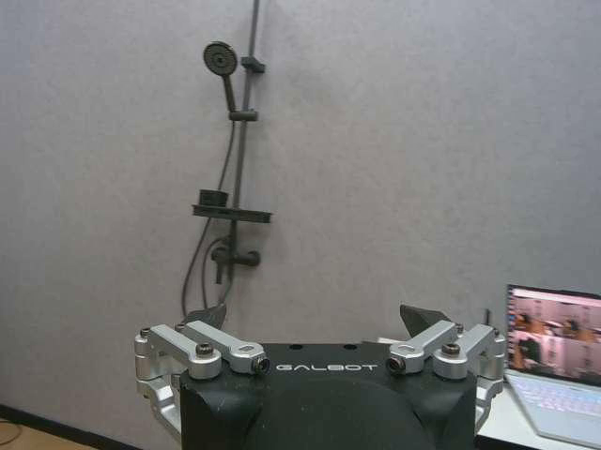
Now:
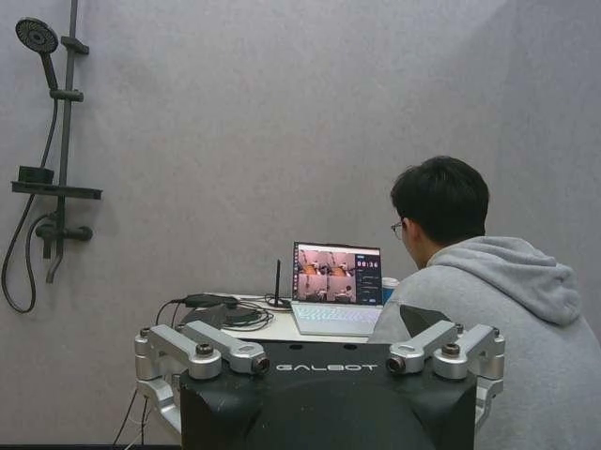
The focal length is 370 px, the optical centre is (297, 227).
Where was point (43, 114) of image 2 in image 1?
[222, 137]
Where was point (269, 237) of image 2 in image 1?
[464, 273]
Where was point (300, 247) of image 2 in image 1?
[516, 293]
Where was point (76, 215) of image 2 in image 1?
[247, 239]
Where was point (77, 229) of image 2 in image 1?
[247, 253]
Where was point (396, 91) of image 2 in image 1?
out of view
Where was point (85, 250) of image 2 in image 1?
[254, 276]
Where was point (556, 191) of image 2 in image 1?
out of view
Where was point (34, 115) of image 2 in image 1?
[214, 139]
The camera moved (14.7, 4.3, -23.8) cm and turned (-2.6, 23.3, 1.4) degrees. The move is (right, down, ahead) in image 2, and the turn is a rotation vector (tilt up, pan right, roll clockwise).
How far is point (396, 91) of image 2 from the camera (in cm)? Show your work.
In image 1: out of view, so can't triangulate
Depth by eye ≈ 159.4 cm
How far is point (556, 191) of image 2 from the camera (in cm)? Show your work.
In image 1: out of view, so can't triangulate
Depth by eye ≈ 132.6 cm
